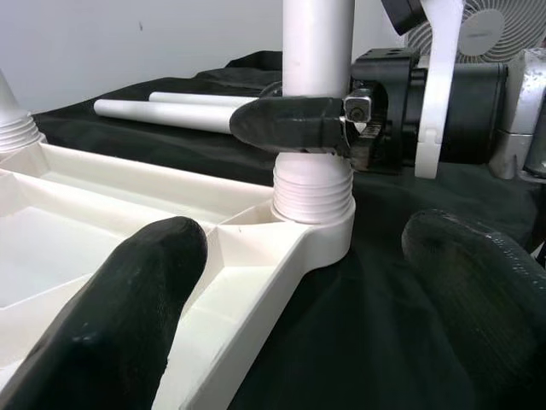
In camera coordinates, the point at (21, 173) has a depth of 32.6 cm.
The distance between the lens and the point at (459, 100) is 14.9 cm.
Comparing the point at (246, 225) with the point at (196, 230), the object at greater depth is the point at (246, 225).
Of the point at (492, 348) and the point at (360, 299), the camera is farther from the point at (360, 299).
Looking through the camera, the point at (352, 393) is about 16.6 cm away.
